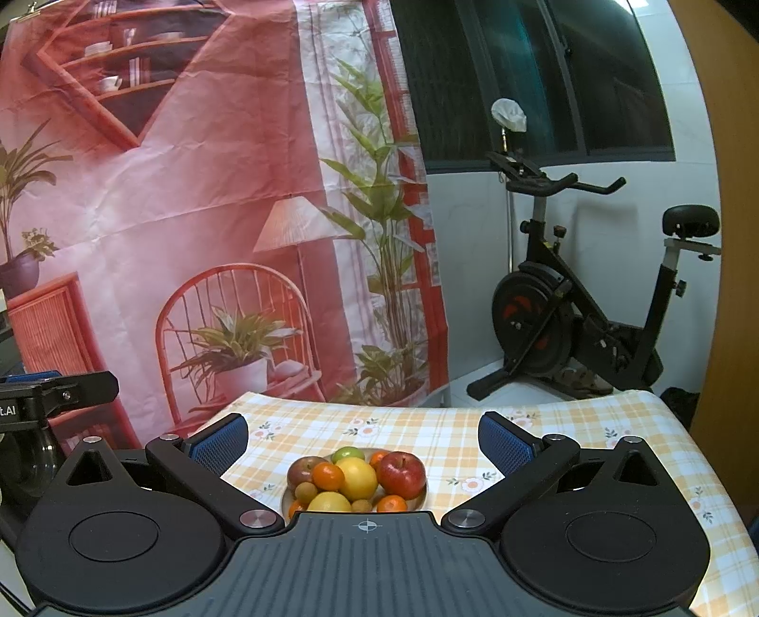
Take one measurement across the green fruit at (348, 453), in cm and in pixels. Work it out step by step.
Physical size ≈ 4.8 cm
Edges: (330, 457), (363, 451)
Size in the image = √((363 − 330)² + (457 − 451)²) = 34 px
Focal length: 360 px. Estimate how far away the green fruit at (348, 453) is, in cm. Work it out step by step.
Depth = focal length × physical size ÷ size in the image = 360 × 4.8 ÷ 34 = 50.8 cm
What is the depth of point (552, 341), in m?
1.294
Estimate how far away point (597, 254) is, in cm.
124.6
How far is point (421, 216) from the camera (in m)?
1.086
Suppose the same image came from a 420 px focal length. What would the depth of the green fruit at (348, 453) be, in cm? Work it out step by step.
Depth = focal length × physical size ÷ size in the image = 420 × 4.8 ÷ 34 = 59.3 cm
